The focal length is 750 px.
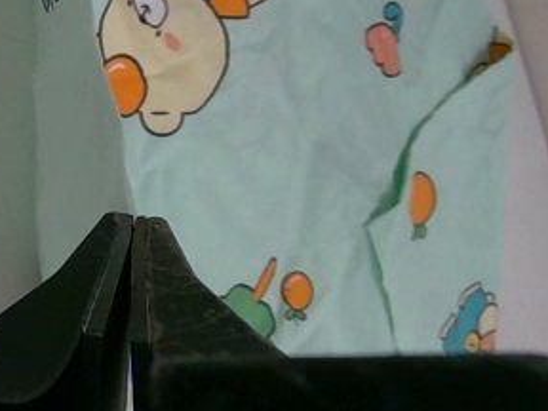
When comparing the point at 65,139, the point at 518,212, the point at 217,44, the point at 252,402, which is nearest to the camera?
the point at 252,402

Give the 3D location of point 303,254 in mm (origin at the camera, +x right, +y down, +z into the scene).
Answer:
(13, 23, 372)

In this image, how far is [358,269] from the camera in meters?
0.41

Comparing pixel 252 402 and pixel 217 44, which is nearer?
pixel 252 402

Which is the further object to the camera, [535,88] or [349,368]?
[535,88]

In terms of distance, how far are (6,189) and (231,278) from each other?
0.391 feet

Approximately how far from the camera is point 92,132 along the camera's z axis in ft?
0.77

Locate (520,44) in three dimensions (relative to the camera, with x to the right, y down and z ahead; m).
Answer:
(0.172, -0.115, 0.549)

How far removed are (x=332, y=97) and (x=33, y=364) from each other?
1.054 feet

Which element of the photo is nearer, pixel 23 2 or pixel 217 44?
pixel 23 2

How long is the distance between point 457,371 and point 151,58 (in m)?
0.27

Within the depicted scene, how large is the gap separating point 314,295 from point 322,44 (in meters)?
0.12

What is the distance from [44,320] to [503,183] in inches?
19.25

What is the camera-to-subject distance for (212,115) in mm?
319

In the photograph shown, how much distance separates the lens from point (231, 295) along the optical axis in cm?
33.4

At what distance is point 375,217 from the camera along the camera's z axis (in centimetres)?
42.0

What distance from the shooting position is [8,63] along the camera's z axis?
243 mm

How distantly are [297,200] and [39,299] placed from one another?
27.5 cm

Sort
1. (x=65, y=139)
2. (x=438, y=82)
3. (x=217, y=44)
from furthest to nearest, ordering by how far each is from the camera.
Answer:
(x=438, y=82) > (x=217, y=44) > (x=65, y=139)

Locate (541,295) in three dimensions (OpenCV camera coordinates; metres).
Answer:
(0.198, 0.067, 0.603)

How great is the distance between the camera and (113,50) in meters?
0.28

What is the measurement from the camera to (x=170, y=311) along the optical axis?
93 mm

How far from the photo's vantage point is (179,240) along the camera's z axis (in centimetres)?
31.0
